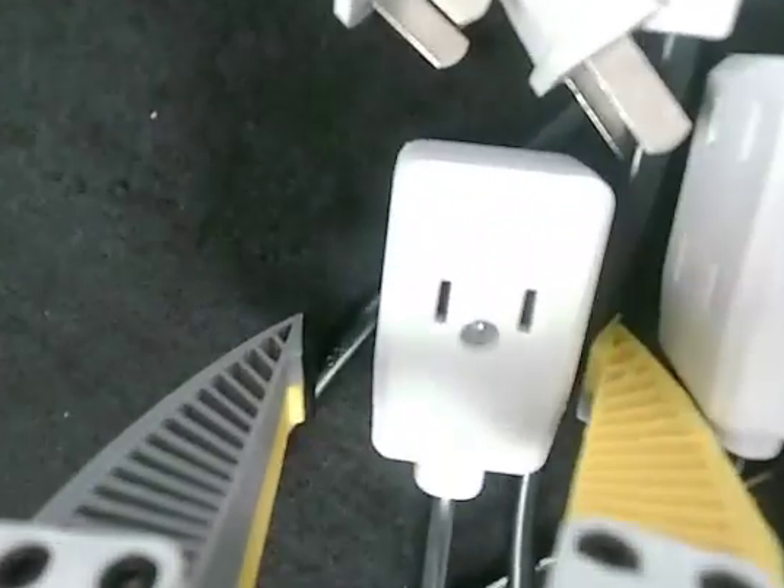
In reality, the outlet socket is 0.03 m wide.
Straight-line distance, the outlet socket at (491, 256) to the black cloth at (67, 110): 0.10 m.
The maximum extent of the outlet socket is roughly 0.07 m.
